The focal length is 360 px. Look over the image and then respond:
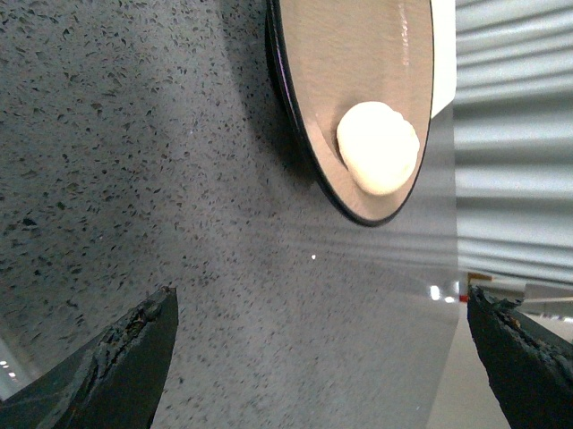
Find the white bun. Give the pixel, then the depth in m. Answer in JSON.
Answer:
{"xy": [378, 147], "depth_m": 0.198}

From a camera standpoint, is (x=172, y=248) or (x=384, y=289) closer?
(x=172, y=248)

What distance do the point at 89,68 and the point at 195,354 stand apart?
129mm

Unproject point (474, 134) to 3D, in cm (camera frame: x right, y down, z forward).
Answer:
(33.3, -15.1, 63.1)

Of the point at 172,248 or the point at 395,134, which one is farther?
the point at 395,134

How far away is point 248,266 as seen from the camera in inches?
7.76

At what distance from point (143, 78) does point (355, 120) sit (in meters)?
0.12

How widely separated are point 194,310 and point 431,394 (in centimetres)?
56.1

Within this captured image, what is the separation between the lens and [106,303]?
133 mm

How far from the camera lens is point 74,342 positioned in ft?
0.41

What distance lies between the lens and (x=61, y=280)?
120 millimetres

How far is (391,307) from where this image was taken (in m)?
0.40

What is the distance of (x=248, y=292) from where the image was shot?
198mm

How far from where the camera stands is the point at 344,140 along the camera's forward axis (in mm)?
205

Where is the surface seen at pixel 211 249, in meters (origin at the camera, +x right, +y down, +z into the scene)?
(-0.037, 0.015, 0.175)

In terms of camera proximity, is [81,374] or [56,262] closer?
[81,374]

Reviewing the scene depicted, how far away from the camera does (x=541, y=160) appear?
605 millimetres

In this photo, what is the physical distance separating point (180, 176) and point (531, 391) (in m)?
0.14
